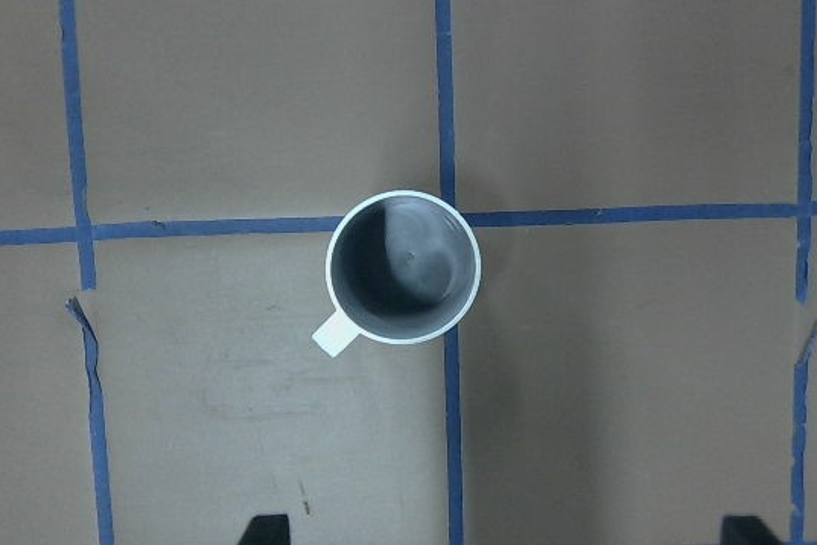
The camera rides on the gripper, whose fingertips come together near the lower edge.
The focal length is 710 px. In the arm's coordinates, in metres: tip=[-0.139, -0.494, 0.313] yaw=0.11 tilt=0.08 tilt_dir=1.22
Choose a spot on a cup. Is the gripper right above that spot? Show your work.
Cup: at (402, 254)
Where the gripper would land: (452, 343)
Error right in the picture ≈ -0.033 m
Error up in the picture ≈ 0.061 m
Picture right, in the arm's axes = (cos(yaw), sin(yaw)) = (cos(0.11), sin(0.11)) = (0.994, 0.110)
Picture up, in the arm's axes = (-sin(yaw), cos(yaw)) = (-0.110, 0.994)
Move = error right × picture right + error up × picture up = -0.033 × (0.994, 0.110) + 0.061 × (-0.110, 0.994) = (-0.040, 0.057) m
Target = tip + move = (-0.139, -0.494) + (-0.040, 0.057) = (-0.179, -0.437) m
Distance to move = √((-0.040)² + 0.057²) = 0.070 m
Lined up (within 0.02 m)? 0.070 ≥ 0.02, so no
